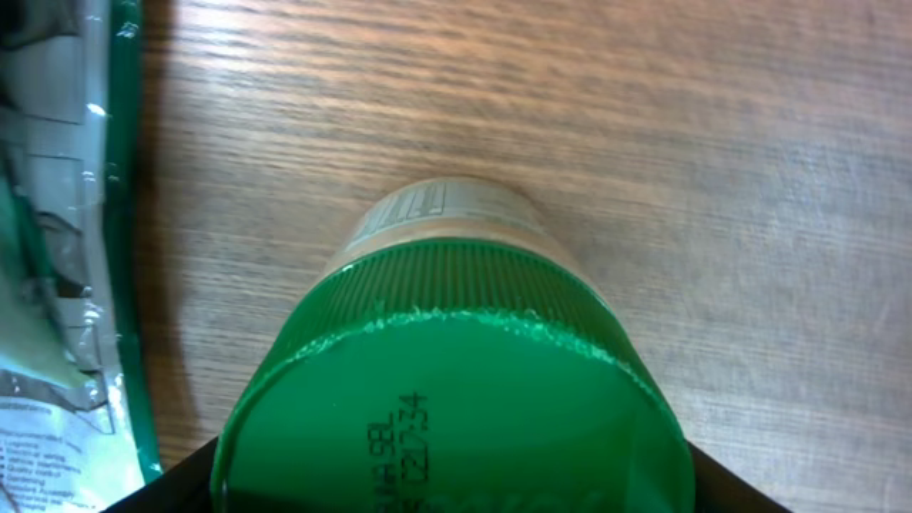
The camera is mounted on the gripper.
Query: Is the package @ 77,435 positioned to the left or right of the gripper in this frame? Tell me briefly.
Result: To reach the package @ 77,435, the hand has to go left.
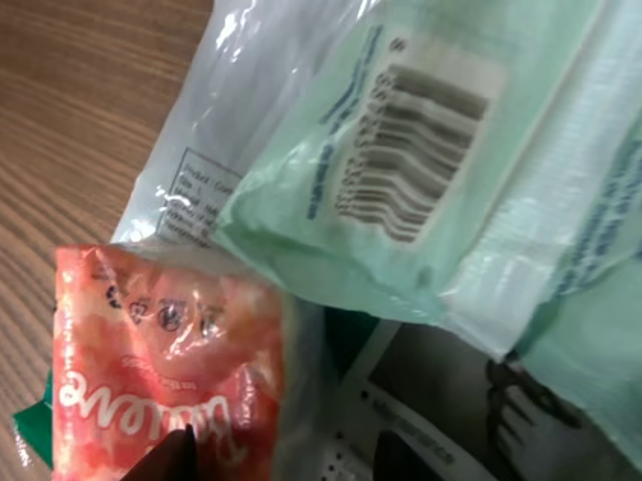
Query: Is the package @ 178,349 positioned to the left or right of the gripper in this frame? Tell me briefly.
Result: To reach the package @ 178,349, the hand has to go left.
